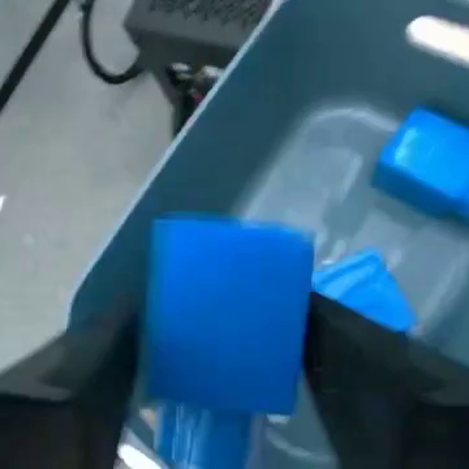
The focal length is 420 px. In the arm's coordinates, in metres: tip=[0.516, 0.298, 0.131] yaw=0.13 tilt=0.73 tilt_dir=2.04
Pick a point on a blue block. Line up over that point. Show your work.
Blue block: pixel (228, 319)
Where the gripper would land: (218, 312)
Error right in the image: about 0.005 m
Error up in the image: about -0.005 m
Image right, in the arm's axes = (cos(yaw), sin(yaw)) = (cos(0.13), sin(0.13)) = (0.992, 0.130)
Image up, in the arm's axes = (-sin(yaw), cos(yaw)) = (-0.130, 0.992)
Move = error right * image right + error up * image up = 0.005 * (0.992, 0.130) + (-0.005) * (-0.130, 0.992) = (0.006, -0.004) m
Target = tip + move = (0.516, 0.298) + (0.006, -0.004) = (0.522, 0.294) m
Length of the move = sqrt(0.006^2 + (-0.004)^2) = 0.007 m
Lined up before the move (within 0.02 m)? 0.007 < 0.02, so yes
